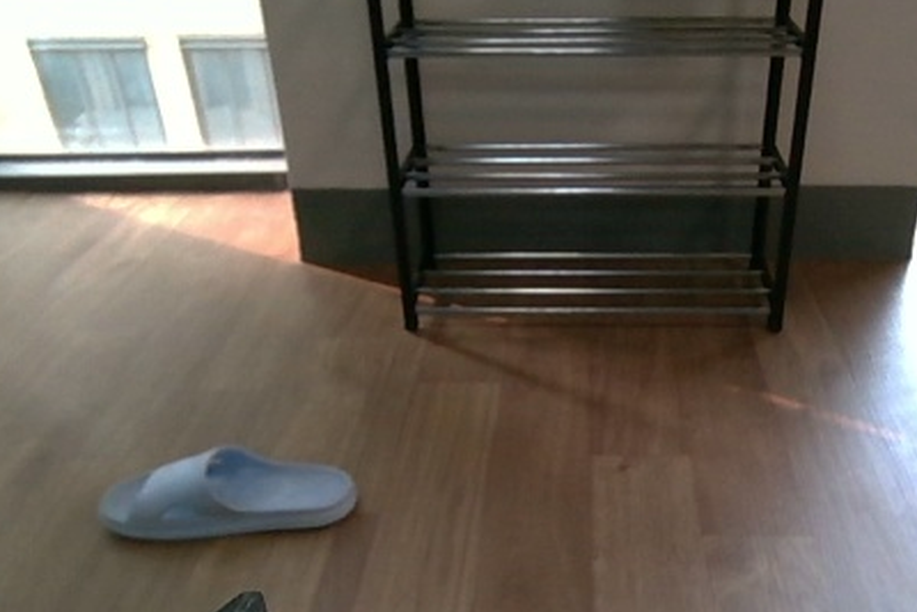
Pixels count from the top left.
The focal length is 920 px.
Input: Where would you grab the pale blue slide sandal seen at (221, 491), its right or left side, to pull it in toward the middle of the image?
A) right B) left
Output: A
Input: Compared with panning right, does panning the camera left carry more or less chance of the pale blue slide sandal blocking the middle of the view?
A) less B) more
Output: B
Input: If the robot turned its wrist camera as little as possible so that the shoe rack seen at (741, 283) ended up dead centre, would it turn right or left?
A) right B) left
Output: A
